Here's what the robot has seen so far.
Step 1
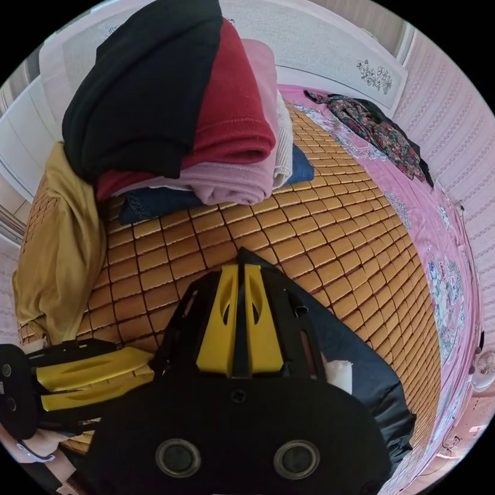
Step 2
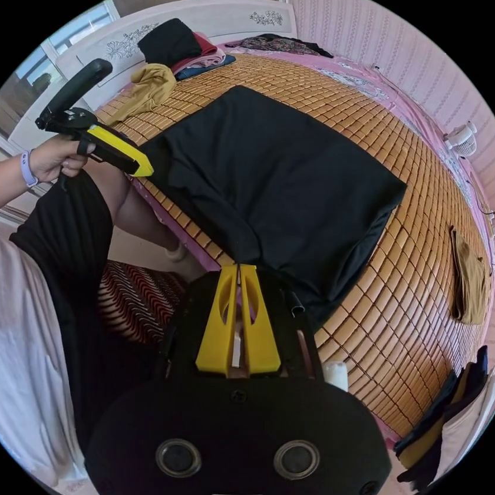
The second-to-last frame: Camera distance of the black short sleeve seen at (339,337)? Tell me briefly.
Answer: It's 15.4 cm away.
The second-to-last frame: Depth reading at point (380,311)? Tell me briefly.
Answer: About 17.7 cm from the camera.
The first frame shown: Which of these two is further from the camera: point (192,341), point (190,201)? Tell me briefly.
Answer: point (190,201)
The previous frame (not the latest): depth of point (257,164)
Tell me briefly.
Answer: Around 14.0 cm.
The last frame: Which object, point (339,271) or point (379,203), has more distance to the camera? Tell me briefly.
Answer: I'd go with point (379,203).
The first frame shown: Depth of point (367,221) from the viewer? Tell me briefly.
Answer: About 23.8 cm.
